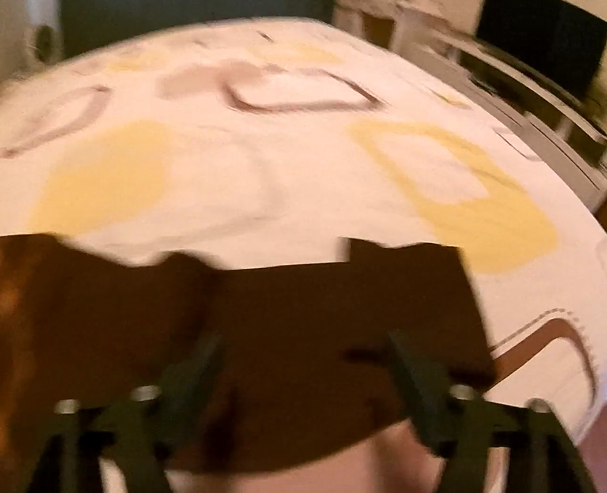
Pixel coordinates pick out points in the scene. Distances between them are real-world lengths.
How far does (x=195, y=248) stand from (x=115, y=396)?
11.9 centimetres

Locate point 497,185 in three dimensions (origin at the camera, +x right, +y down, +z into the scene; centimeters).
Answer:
(24.3, -8.0, 30.1)

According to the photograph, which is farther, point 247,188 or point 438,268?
point 247,188

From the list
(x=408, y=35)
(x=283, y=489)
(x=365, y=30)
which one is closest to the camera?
(x=283, y=489)

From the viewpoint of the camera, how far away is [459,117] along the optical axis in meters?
0.43

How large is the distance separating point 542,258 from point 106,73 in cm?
98.0

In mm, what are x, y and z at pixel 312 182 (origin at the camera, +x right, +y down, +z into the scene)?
(8, -58, 260)

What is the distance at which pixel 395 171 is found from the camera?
11.26 inches

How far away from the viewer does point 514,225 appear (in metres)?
0.26

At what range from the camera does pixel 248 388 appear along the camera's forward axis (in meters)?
0.14

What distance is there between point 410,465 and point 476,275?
0.16 metres

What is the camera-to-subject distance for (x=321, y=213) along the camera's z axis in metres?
0.24

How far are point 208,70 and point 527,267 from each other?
0.61 m

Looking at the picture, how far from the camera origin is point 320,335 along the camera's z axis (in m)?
0.17

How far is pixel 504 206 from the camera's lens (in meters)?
0.28

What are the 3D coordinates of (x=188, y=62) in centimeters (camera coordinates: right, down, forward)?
(-26.3, -42.8, 53.5)

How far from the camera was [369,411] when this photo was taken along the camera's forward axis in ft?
0.46

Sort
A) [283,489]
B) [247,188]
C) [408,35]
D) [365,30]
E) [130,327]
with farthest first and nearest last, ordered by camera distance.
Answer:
[365,30] → [408,35] → [247,188] → [130,327] → [283,489]

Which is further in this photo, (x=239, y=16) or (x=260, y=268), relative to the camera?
(x=239, y=16)

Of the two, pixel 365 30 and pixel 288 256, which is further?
pixel 365 30

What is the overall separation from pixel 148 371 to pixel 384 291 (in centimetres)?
15.6

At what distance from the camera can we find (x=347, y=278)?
19.5 centimetres

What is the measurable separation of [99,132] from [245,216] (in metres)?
0.31
